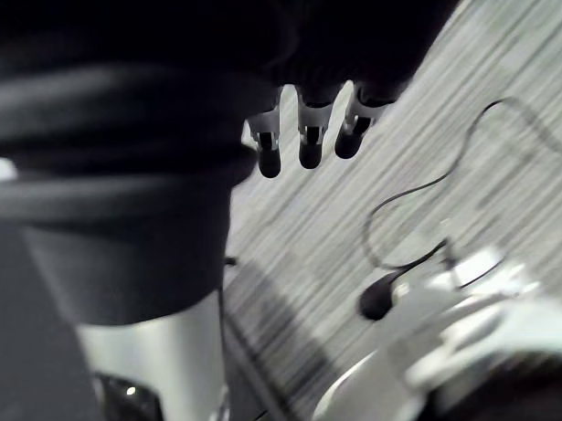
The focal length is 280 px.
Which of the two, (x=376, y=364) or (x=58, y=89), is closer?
(x=58, y=89)

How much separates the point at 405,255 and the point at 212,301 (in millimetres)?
589

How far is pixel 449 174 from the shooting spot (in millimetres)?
582

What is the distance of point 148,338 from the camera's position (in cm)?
6.5

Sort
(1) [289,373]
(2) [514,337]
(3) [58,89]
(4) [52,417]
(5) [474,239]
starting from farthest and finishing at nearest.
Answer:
(1) [289,373], (5) [474,239], (4) [52,417], (2) [514,337], (3) [58,89]

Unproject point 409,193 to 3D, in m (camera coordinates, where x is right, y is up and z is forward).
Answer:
(0.280, 0.038, 0.609)

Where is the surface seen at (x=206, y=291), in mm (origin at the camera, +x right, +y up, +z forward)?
(-20, -22, 75)

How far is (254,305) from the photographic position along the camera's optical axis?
2.392ft

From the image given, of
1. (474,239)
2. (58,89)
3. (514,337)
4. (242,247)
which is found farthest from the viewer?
(242,247)

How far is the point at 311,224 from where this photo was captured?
27.35 inches

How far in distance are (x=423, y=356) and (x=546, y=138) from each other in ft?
1.930

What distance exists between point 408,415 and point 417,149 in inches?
22.89

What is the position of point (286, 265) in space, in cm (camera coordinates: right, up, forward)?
(1.4, -14.1, 70.7)

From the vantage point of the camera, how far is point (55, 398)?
219mm

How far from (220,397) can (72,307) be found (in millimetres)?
54

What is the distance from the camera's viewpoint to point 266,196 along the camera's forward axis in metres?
0.770

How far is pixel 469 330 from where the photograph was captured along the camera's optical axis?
0.508 feet

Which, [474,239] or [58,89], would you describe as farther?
[474,239]

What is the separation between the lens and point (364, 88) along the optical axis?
0.318 ft

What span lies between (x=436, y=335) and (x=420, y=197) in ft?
1.623

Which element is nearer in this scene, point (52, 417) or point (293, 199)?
point (52, 417)

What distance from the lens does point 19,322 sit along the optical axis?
247 millimetres
